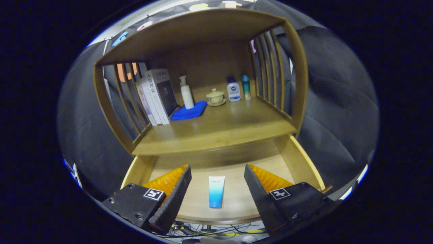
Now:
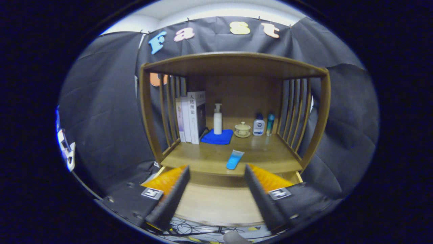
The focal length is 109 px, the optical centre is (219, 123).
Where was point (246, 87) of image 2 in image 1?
[209, 54]
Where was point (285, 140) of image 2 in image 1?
[267, 100]
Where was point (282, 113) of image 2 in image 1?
[256, 72]
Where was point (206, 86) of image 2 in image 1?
[167, 64]
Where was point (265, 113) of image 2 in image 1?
[237, 75]
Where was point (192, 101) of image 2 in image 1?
[150, 79]
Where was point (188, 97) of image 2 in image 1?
[146, 76]
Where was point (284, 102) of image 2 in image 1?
[255, 61]
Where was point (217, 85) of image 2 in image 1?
[177, 59]
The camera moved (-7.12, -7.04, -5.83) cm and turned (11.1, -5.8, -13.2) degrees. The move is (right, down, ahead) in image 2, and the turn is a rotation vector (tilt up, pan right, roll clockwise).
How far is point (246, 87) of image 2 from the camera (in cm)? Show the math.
Same point in image 1: (209, 54)
Lens distortion: too large to triangulate
Depth by eye ≈ 54.4 cm
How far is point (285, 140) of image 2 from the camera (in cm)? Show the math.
Same point in image 1: (267, 100)
Lens distortion: too large to triangulate
Depth by eye ≈ 47.2 cm
